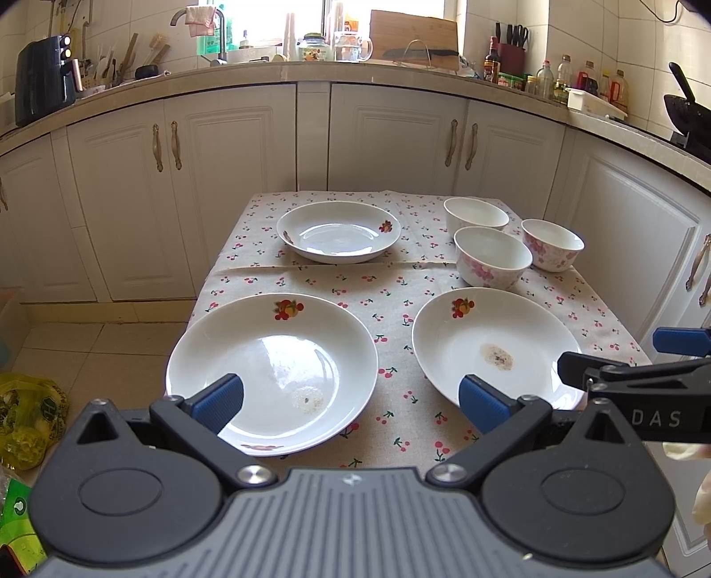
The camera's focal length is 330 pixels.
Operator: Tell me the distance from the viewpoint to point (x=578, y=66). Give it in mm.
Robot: That's 823mm.
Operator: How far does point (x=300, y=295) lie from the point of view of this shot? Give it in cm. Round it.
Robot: 34cm or so.
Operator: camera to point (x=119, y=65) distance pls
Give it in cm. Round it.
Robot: Close to 84cm.
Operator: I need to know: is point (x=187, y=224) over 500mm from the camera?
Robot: yep
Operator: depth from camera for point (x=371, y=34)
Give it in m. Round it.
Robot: Roughly 0.95m from the viewpoint.
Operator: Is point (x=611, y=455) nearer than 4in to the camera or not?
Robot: yep
